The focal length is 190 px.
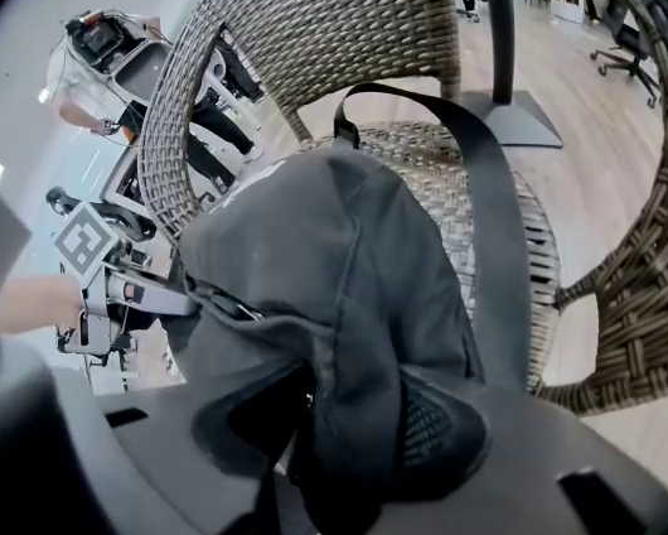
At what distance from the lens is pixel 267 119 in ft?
4.85

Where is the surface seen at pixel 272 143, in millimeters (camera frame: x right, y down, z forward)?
(-449, -895, 1199)

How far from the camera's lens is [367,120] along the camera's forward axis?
0.80 meters

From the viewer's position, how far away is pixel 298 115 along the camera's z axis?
0.25 metres

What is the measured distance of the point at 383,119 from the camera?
0.75 m

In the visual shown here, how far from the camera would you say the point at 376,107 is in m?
0.80

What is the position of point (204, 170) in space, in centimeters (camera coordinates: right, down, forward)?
(-79.3, -58.5, 96.5)

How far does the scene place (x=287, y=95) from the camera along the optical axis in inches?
8.42

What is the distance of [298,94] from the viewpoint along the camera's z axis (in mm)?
211

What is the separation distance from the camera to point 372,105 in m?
0.82

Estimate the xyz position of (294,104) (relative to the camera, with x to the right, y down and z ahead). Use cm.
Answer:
(-6.1, -24.0, 22.6)

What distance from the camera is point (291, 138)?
108.5 centimetres
